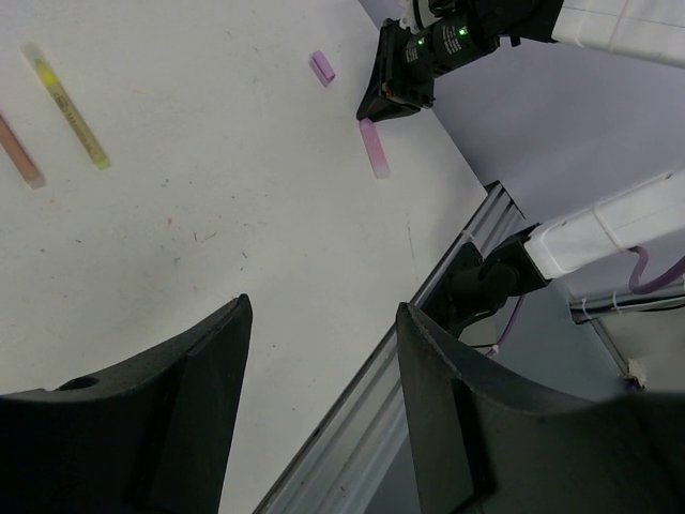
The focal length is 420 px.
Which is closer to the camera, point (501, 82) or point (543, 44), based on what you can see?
point (543, 44)

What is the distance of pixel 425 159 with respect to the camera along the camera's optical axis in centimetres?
66.8

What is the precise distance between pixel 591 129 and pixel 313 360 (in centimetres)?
55.9

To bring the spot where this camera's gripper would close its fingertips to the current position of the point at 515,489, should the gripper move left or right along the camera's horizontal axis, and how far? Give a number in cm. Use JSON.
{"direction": "right", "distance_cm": 3.0}

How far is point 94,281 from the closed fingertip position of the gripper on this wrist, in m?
0.28

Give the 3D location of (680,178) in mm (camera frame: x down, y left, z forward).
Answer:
(-72, -300, 366)

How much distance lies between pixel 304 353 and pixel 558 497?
1.337 feet

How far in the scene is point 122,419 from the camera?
6.5 cm

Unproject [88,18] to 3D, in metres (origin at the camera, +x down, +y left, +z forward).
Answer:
(-0.234, 0.245, 0.402)

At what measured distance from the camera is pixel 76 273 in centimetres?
33.7

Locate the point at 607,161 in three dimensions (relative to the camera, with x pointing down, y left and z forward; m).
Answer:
(-0.157, -0.424, 0.660)

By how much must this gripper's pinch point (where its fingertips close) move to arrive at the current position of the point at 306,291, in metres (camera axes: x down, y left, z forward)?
(0.018, 0.032, 0.316)

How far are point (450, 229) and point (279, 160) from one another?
29.9 cm

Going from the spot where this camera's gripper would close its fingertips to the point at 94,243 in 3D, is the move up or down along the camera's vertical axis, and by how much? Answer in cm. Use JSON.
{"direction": "up", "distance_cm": 3.1}

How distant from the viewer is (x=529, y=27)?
0.40 metres

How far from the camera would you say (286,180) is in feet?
1.61

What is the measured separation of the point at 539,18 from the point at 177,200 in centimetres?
38.5

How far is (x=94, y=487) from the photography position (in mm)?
62

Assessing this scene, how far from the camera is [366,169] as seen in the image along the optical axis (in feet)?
1.89

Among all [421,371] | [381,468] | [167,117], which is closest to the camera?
[421,371]

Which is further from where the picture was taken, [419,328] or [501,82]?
[501,82]

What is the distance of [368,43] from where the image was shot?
66.3 centimetres

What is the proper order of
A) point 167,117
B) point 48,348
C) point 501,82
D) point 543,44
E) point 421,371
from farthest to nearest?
point 501,82 → point 543,44 → point 167,117 → point 48,348 → point 421,371

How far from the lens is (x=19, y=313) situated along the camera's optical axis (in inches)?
12.14

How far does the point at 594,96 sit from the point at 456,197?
0.25 meters

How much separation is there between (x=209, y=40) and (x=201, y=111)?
0.10 meters

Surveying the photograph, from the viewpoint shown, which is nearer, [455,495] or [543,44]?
[455,495]
